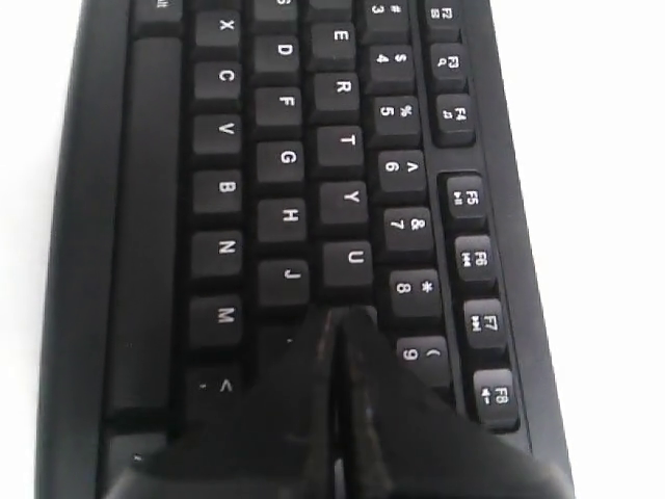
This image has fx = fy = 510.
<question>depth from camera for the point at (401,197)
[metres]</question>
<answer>0.160 m or so.</answer>
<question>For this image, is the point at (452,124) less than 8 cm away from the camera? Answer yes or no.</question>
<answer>no</answer>
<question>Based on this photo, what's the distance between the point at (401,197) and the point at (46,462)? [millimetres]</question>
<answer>It's about 123 mm.</answer>
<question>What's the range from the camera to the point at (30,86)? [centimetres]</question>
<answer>It's 18.0 cm away.</answer>
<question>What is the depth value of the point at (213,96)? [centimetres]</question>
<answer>16.4 cm or so.</answer>
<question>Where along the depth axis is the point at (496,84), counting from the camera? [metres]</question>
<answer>That's 0.175 m.</answer>
